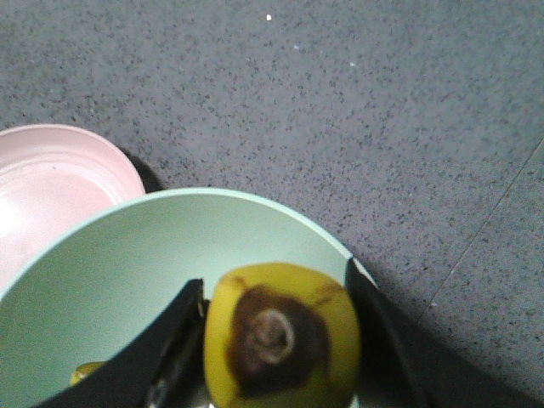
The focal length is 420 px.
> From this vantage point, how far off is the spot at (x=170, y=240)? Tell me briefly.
I'd estimate 23.5 centimeters.
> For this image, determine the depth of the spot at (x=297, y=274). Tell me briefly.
Maybe 8.7 centimeters.
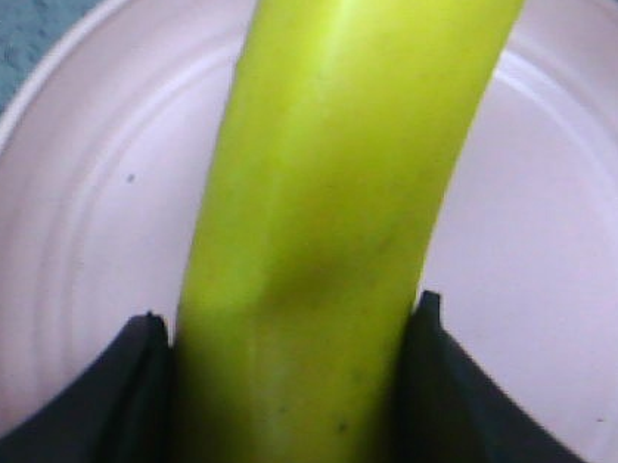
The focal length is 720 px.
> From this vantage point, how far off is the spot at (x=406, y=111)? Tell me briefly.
I'd estimate 10.1 centimeters.
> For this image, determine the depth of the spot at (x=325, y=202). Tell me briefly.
Maybe 10.2 centimeters.
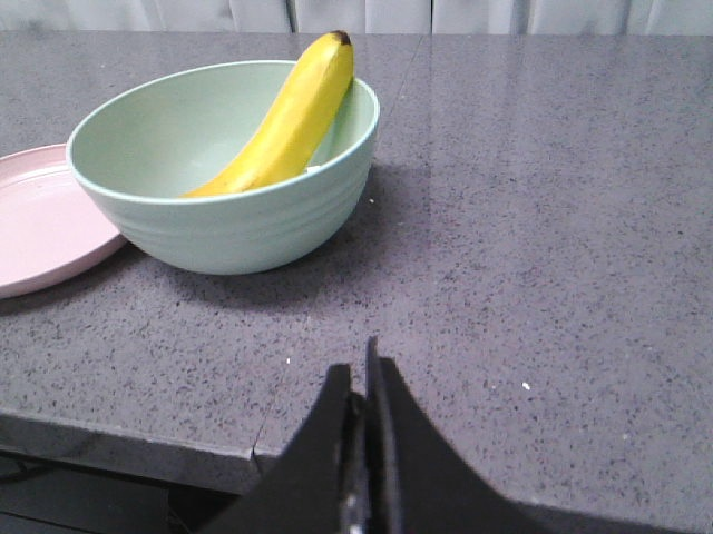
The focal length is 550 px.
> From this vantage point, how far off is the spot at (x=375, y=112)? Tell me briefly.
I'd estimate 34.1 centimeters.
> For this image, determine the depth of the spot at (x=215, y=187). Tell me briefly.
Maybe 38.7 centimeters.
